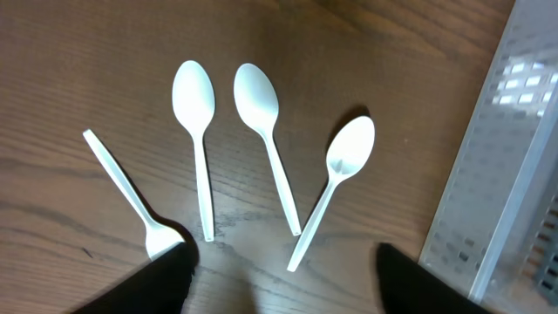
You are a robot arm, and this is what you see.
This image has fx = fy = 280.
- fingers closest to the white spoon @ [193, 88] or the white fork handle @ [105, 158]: white spoon
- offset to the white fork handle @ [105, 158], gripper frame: 16.0 cm left / 4.2 cm down / 16.0 cm forward
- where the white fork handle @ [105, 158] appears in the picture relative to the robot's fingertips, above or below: above
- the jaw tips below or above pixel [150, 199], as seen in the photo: below
